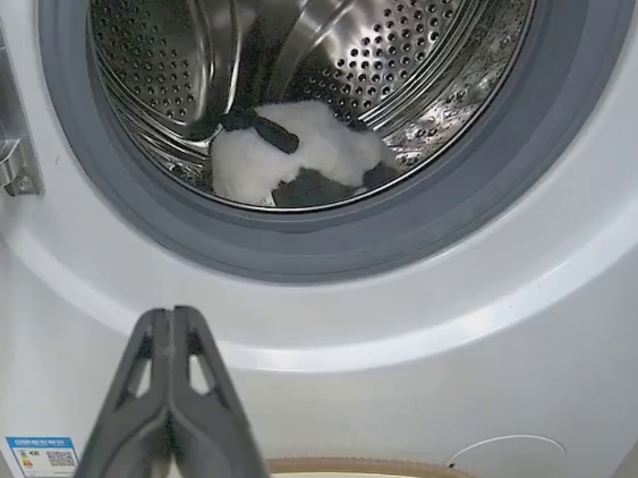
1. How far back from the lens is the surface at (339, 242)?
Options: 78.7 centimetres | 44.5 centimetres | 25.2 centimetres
44.5 centimetres
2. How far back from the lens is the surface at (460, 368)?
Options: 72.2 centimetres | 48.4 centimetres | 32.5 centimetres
48.4 centimetres
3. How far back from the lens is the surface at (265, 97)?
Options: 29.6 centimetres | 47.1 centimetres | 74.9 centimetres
74.9 centimetres
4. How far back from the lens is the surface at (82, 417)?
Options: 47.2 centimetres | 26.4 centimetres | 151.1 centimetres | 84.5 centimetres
47.2 centimetres
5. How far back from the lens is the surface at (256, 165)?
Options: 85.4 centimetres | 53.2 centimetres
53.2 centimetres
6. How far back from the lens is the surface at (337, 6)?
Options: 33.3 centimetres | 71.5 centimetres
71.5 centimetres
